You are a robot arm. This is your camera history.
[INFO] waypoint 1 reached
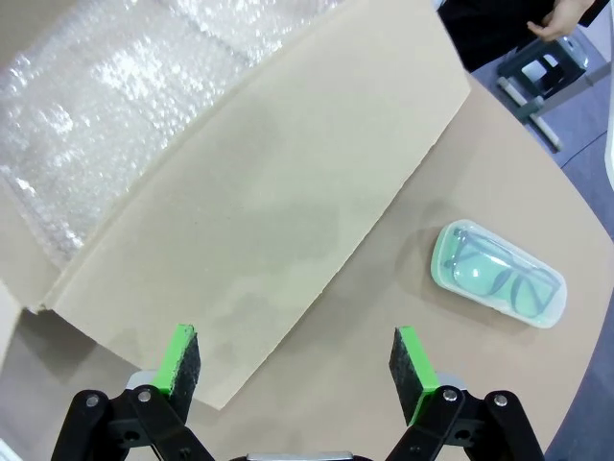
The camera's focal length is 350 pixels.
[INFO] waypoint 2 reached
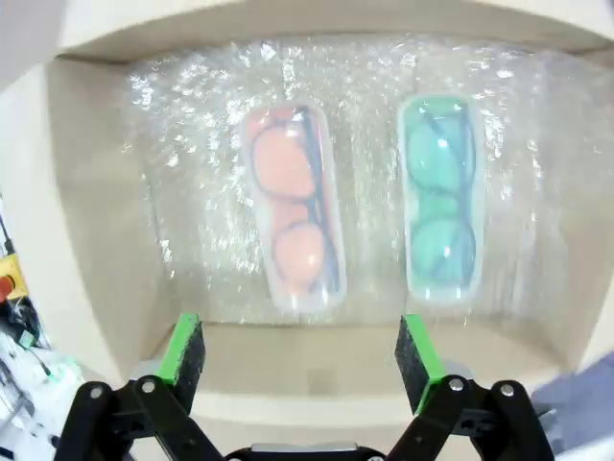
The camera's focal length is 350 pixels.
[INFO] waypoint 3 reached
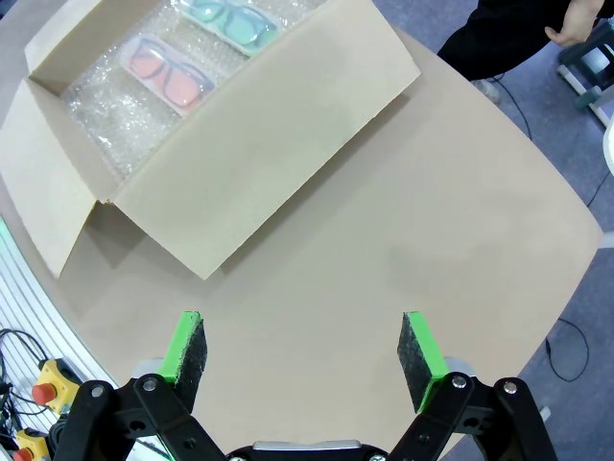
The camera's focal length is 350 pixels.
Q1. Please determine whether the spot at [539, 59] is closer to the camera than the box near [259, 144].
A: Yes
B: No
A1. B

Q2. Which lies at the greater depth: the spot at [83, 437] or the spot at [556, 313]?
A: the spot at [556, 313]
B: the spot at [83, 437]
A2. A

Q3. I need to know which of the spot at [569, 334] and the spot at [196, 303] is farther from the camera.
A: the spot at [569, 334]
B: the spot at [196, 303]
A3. A

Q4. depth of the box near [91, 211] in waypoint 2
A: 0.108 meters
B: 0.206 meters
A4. B

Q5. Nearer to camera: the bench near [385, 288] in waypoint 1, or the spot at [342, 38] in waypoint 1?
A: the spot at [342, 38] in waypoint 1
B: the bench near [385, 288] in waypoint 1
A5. A

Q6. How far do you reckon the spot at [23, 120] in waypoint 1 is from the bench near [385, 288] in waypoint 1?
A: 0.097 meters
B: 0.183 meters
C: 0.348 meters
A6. C

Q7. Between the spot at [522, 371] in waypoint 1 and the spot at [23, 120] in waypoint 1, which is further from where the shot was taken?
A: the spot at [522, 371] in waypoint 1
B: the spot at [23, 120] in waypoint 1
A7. A

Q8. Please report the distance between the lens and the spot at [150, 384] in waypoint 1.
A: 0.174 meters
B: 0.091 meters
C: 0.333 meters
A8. B

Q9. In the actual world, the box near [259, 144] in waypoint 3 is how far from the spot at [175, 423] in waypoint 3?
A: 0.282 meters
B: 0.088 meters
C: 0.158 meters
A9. A

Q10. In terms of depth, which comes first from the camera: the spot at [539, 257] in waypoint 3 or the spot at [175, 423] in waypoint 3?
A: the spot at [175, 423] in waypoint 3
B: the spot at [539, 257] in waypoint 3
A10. A

